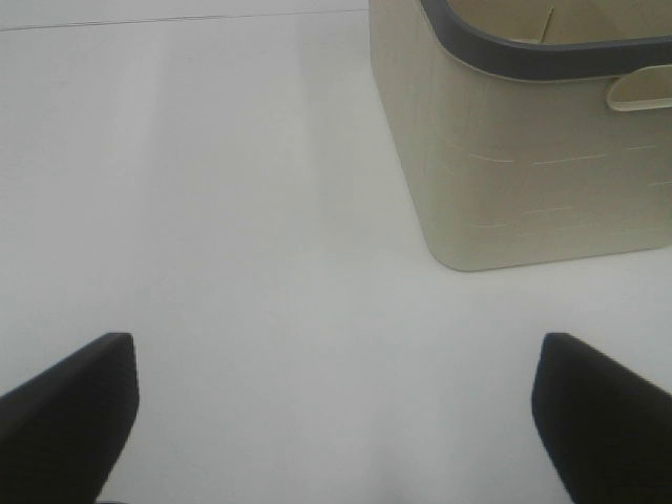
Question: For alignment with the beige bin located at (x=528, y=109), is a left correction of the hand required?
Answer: No

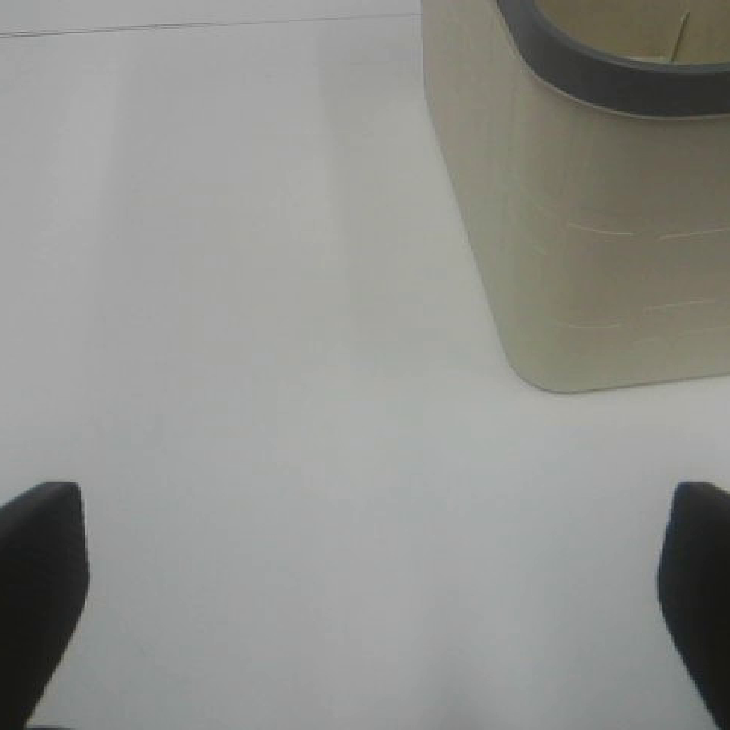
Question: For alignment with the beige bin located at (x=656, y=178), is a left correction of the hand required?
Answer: No

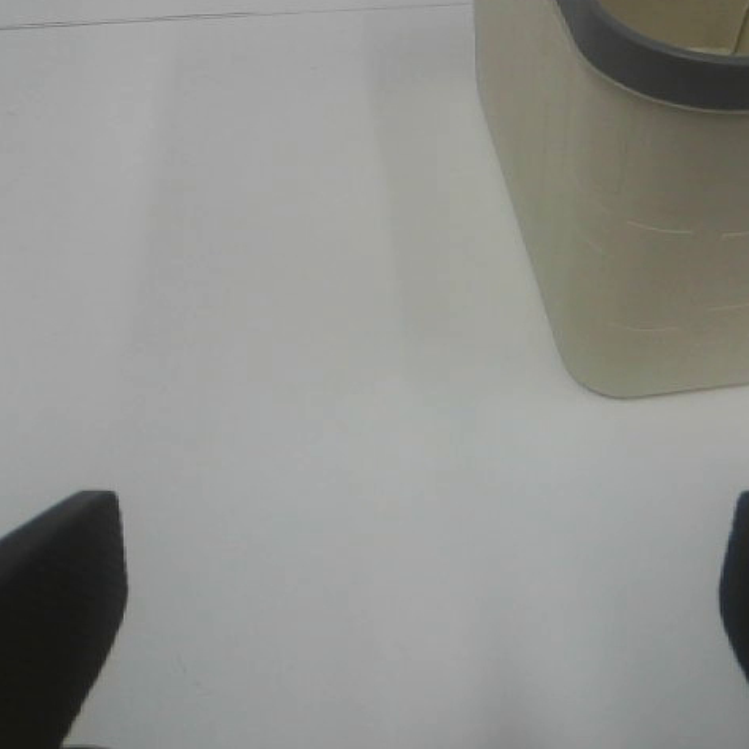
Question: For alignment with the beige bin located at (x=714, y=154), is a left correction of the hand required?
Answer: No

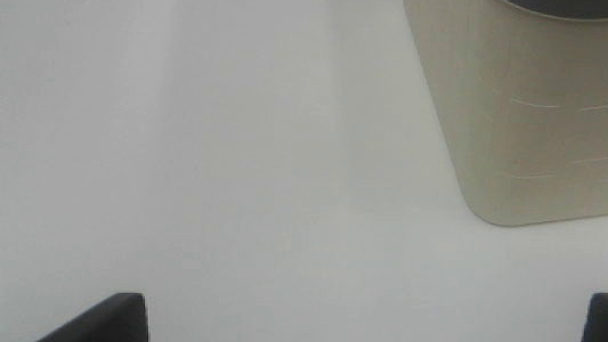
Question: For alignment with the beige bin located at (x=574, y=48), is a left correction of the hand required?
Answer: No

